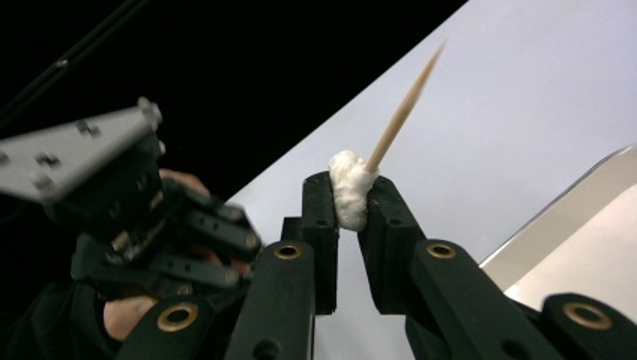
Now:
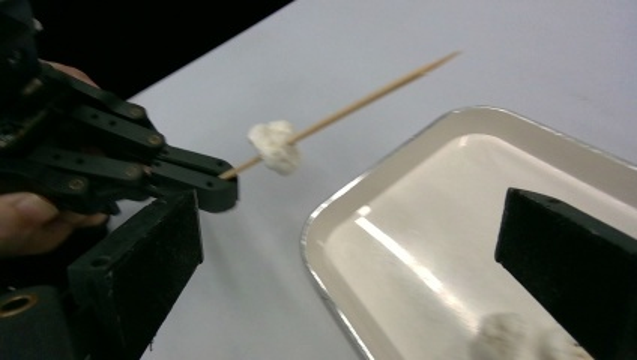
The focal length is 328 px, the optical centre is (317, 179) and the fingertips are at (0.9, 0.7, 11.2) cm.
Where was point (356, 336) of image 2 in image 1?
out of view
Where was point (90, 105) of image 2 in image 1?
[199, 210]
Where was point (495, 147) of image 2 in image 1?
out of view
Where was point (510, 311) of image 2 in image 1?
out of view
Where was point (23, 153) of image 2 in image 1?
[145, 263]
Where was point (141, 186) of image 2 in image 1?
[239, 288]
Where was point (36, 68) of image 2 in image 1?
[159, 185]
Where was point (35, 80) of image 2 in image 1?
[159, 193]
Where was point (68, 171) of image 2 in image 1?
[177, 279]
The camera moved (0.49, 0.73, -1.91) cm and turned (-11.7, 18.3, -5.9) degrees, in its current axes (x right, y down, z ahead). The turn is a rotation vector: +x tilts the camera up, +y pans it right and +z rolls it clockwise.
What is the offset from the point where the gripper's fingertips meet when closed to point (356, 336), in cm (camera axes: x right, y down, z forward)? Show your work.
In image 1: out of view, so can't triangulate
Depth ≈ 14.5 cm
Right of the camera = (x − centre x) × depth / focal length = (356 − 317) × 14.5 / 328 = 1.7 cm
Down from the camera = (y − centre y) × depth / focal length = (336 − 179) × 14.5 / 328 = 6.9 cm
Offset = (right, down, depth) − fingertips = (1.7, 6.9, 14.5) − (0.9, 0.7, 11.2) = (0.8, 6.2, 3.3) cm
If I closed now, would that point be between the fingertips? no
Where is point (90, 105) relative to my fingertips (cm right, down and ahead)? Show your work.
In image 1: (199, 210)
Lens distortion: small, but the shift is too small to rely on once the turn is undone
Depth ≈ 16.3 cm
Right of the camera = (x − centre x) × depth / focal length = (90 − 317) × 16.3 / 328 = -11.3 cm
Down from the camera = (y − centre y) × depth / focal length = (105 − 179) × 16.3 / 328 = -3.7 cm
Offset = (right, down, depth) − fingertips = (-11.3, -3.7, 16.3) − (0.9, 0.7, 11.2) = (-12.2, -4.4, 5.1) cm
If I closed now, would that point be between the fingertips? no
